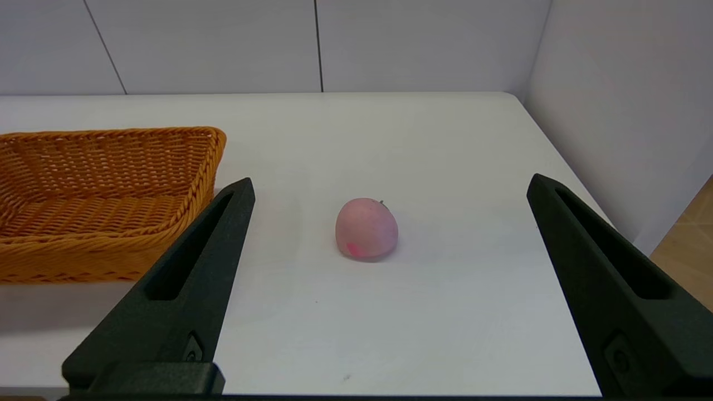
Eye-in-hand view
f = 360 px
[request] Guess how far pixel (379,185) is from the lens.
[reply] 0.456 meters
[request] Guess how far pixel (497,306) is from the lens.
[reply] 0.311 meters
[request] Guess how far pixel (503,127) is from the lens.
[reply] 0.568 meters
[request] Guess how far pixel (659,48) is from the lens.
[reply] 0.362 meters
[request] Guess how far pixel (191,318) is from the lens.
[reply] 0.077 meters
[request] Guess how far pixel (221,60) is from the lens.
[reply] 0.655 meters
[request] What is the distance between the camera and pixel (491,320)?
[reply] 0.300 meters
